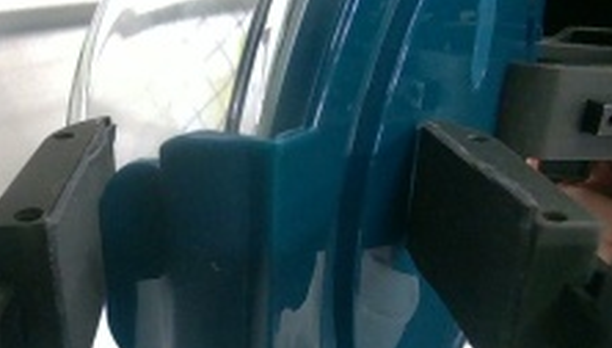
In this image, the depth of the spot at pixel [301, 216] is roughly 88 mm.
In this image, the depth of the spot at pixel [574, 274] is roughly 82 mm.
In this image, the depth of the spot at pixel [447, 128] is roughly 109 mm.
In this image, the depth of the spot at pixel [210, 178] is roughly 84 mm.
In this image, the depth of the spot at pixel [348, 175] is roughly 98 mm.
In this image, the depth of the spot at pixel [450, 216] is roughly 101 mm.
